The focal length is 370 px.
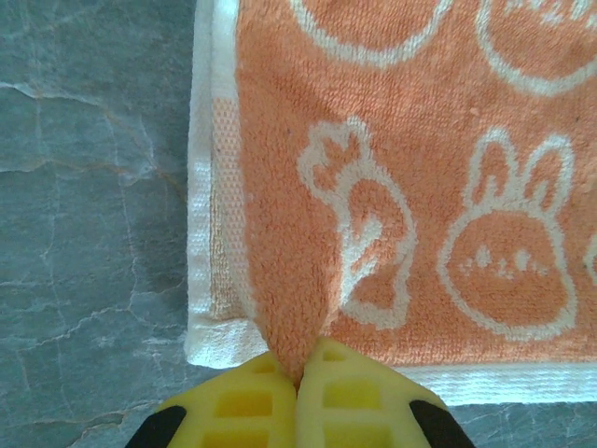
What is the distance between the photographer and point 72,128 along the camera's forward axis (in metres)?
0.10

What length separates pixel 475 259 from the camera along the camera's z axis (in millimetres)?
118

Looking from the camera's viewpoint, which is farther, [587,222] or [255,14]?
[587,222]

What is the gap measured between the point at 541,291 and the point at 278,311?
92 millimetres

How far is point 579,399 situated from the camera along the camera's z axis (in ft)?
0.40

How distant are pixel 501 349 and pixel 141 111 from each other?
0.418 ft

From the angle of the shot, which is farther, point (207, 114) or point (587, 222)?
point (587, 222)

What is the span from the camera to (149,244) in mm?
107

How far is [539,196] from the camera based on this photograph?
4.70 inches

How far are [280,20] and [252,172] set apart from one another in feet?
0.14

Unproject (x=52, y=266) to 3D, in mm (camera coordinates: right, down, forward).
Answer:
(-68, 12, 103)

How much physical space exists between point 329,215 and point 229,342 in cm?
4.6

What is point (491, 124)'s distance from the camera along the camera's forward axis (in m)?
0.11

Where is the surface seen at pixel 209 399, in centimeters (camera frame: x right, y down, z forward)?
(-1.5, 3.1, 6.6)

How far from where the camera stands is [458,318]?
0.370ft

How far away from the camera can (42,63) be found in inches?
3.63

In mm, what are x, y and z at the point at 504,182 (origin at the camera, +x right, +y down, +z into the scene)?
(67, -14, 117)

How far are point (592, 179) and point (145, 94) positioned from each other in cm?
14.3

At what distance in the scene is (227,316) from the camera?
0.10 meters
